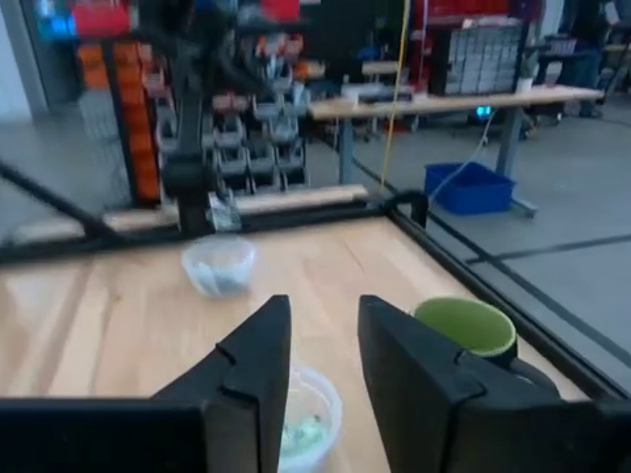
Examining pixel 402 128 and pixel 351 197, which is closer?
pixel 351 197

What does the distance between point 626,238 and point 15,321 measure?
3.060 m

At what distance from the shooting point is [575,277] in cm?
226.5

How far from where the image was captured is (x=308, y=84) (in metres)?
2.585

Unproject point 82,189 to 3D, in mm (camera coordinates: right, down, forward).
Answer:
(-1533, -307, 2681)

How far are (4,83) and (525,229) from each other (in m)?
5.069

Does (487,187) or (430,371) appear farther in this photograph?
(487,187)

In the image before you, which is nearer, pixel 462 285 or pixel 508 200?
pixel 462 285

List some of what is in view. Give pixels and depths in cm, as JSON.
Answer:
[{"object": "dark green mug", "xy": [466, 327], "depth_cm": 40.5}]

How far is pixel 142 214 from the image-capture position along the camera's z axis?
0.849 m

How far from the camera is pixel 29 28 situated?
421.0cm

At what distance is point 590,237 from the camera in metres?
2.639

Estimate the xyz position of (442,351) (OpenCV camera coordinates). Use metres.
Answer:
(0.022, 0.020, 0.075)

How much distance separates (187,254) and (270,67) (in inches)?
73.00

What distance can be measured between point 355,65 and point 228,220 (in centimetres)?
325.5

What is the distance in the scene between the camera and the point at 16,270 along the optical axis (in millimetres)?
665

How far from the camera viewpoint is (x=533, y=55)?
106.62 inches

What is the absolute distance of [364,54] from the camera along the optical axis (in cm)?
400.2
